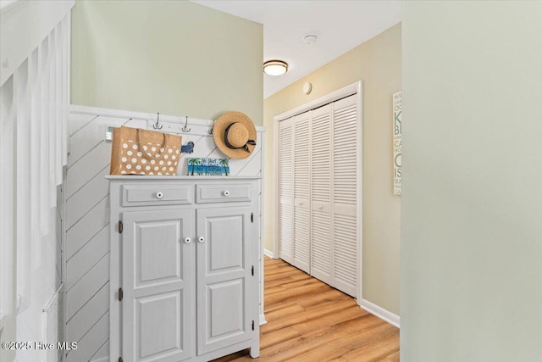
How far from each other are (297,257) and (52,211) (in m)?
3.00

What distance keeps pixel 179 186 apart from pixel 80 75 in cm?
102

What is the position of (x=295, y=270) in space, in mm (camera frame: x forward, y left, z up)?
(3873, -337, -1240)

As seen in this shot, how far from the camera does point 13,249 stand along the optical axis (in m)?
0.60

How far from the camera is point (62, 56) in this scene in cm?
149

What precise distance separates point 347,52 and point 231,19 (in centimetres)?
131

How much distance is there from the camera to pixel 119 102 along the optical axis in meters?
1.96

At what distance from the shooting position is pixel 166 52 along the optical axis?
213cm

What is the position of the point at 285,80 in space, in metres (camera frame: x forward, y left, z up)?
(3.88, -0.21, 1.40)

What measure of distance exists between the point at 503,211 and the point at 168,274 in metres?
1.62

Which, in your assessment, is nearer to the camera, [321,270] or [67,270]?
[67,270]

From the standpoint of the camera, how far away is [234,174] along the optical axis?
2381mm

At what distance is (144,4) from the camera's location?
2.05 m

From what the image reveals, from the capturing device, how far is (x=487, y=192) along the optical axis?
43 centimetres

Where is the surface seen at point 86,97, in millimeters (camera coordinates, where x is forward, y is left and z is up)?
(1854, 1230, 554)

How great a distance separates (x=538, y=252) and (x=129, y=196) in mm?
1638

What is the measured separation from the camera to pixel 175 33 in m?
2.17

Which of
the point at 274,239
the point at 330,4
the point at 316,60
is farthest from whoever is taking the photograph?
the point at 274,239

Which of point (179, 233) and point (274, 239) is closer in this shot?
point (179, 233)

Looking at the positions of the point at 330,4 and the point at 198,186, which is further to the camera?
the point at 330,4

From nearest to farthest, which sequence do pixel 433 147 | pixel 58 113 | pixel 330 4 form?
pixel 433 147 < pixel 58 113 < pixel 330 4

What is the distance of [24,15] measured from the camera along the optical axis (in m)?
0.58

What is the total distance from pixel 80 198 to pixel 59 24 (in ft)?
3.38
